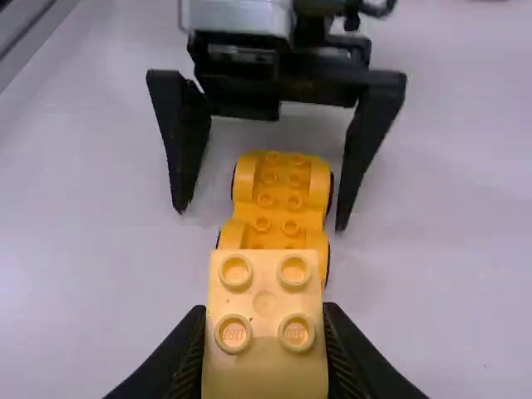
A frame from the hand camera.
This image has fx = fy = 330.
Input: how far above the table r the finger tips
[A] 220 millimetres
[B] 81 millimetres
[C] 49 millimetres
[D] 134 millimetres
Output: B
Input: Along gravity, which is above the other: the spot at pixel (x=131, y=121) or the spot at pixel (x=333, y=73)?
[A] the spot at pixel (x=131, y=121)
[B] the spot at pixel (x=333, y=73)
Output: B
